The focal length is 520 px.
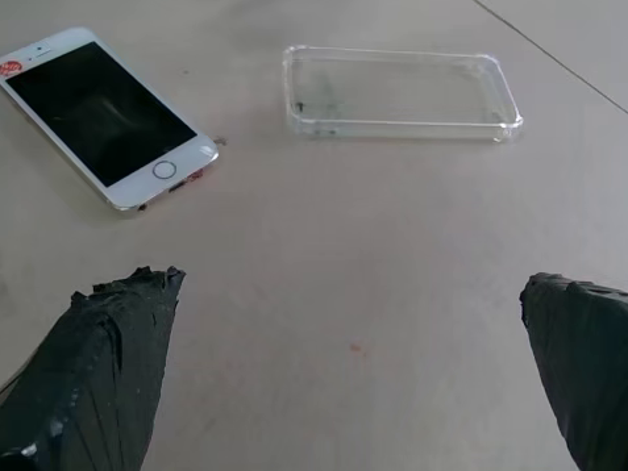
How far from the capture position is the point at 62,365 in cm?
6.3

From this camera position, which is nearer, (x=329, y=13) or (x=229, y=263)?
(x=229, y=263)

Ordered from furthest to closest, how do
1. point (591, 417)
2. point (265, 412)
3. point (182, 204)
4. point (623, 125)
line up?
point (623, 125) > point (182, 204) > point (265, 412) > point (591, 417)

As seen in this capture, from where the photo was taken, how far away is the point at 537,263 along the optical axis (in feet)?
0.73

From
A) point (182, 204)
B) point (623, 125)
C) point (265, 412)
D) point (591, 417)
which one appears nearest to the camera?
point (591, 417)

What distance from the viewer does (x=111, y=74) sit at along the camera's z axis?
26.2 centimetres

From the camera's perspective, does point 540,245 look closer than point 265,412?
No

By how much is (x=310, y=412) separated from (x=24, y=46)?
24.0cm

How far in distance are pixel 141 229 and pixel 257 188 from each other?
54 millimetres

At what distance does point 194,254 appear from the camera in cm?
21.2

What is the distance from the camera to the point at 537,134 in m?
0.27

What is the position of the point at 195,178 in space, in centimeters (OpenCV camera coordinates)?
(-5.4, -2.6, 23.4)

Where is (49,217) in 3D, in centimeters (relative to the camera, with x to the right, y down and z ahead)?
(-11.1, -0.8, 21.4)

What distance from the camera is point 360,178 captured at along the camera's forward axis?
0.793 feet

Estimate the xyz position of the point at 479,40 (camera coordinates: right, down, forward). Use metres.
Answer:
(0.096, -0.113, 0.307)

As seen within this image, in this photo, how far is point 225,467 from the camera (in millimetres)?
165

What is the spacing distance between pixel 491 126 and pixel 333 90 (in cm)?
8.2

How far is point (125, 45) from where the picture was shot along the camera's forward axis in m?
0.28

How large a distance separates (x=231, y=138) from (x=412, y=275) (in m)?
0.11

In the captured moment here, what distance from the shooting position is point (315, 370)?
19.0cm

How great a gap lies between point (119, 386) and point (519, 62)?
0.964 feet

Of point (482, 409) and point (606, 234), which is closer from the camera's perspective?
point (482, 409)

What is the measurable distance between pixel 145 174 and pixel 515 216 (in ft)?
0.55
